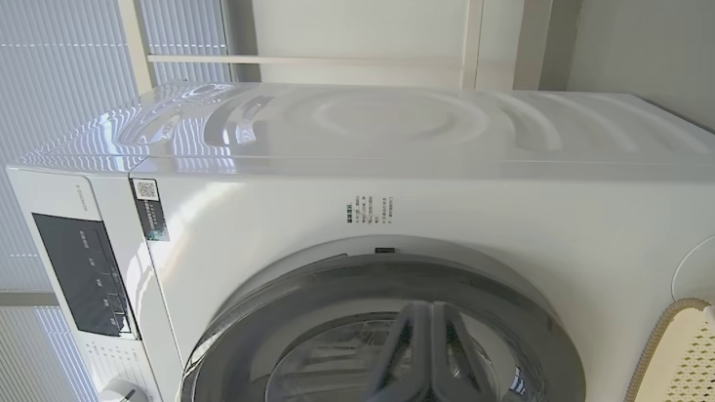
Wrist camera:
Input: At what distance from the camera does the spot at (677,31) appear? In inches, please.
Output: Seen from the camera, the spot at (677,31) lies at a depth of 27.4 inches.
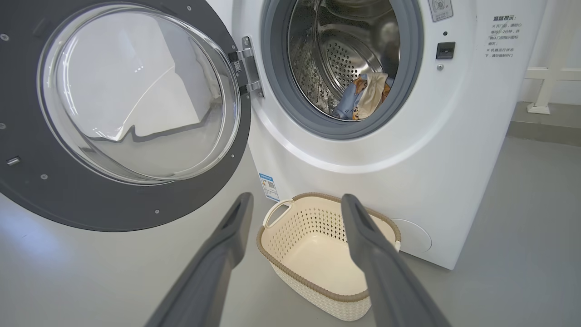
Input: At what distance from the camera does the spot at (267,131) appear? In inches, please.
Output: Seen from the camera, the spot at (267,131) lies at a depth of 23.5 inches.
